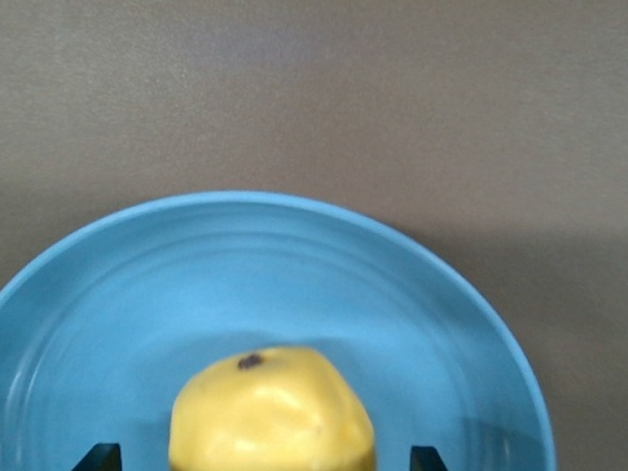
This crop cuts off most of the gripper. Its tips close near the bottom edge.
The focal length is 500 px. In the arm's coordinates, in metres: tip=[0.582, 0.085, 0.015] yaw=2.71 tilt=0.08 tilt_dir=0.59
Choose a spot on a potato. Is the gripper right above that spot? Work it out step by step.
Potato: at (272, 462)
Spot straight below the gripper: (270, 458)
Offset right in the picture ≈ 0.003 m
Offset up in the picture ≈ 0.019 m
Picture right, in the arm's axes = (cos(yaw), sin(yaw)) = (cos(2.71), sin(2.71)) = (-0.908, 0.418)
Picture up, in the arm's axes = (-sin(yaw), cos(yaw)) = (-0.418, -0.908)
Move = offset right × picture right + offset up × picture up = 0.003 × (-0.908, 0.418) + 0.019 × (-0.418, -0.908) = (-0.011, -0.016) m
Goal = tip + move = (0.582, 0.085) + (-0.011, -0.016) = (0.571, 0.069) m
Distance to move = √((-0.011)² + (-0.016)²) = 0.019 m
Lined up (within 0.02 m)? 0.019 < 0.02, so yes
